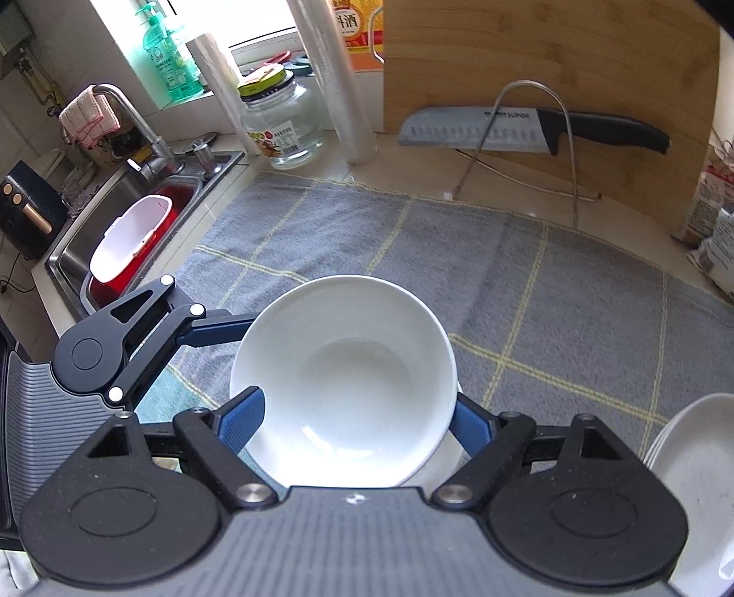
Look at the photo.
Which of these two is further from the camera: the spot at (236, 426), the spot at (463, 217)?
Looks like the spot at (463, 217).
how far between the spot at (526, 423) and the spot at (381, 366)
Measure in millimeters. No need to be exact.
Straight line: 81 mm.
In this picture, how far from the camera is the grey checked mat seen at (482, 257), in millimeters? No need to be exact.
313 mm from the camera.
